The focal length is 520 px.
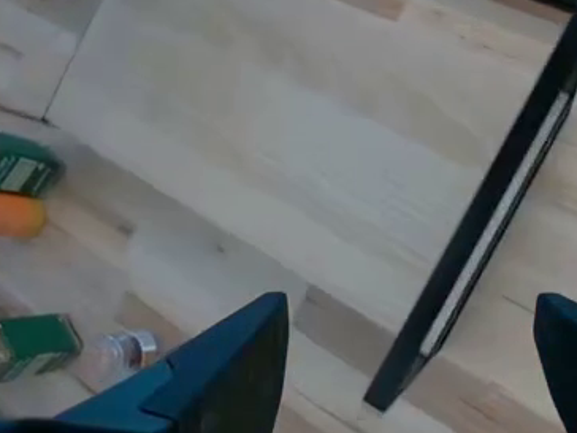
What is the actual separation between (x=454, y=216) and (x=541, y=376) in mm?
132

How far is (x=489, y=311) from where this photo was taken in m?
0.361

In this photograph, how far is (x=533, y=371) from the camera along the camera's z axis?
34.3 centimetres

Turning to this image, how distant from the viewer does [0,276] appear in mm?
573

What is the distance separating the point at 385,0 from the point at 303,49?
0.292 feet

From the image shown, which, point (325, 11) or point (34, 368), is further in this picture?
point (34, 368)

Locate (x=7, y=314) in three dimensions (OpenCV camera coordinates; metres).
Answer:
(-0.280, 0.100, 0.562)

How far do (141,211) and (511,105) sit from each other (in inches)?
13.43

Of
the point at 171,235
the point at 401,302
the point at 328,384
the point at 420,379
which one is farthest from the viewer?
the point at 171,235

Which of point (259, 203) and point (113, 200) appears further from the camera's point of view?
point (113, 200)

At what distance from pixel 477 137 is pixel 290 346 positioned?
0.731ft

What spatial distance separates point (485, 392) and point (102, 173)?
1.322 ft

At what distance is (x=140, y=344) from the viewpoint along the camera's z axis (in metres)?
0.458

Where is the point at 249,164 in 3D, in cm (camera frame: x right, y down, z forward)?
(-2.8, -4.1, 41.0)

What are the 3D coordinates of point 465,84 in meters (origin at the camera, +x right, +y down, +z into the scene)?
(0.123, -0.092, 0.344)

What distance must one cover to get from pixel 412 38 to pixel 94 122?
0.940 ft

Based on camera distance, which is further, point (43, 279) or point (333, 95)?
point (43, 279)

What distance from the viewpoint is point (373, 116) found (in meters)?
0.370

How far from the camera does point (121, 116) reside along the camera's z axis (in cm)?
46.9

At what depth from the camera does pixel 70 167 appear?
549 mm

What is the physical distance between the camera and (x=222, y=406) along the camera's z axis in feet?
0.237

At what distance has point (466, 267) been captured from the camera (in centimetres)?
21.0

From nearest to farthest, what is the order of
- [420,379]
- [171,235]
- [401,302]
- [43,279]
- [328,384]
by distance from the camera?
[401,302] → [420,379] → [328,384] → [171,235] → [43,279]
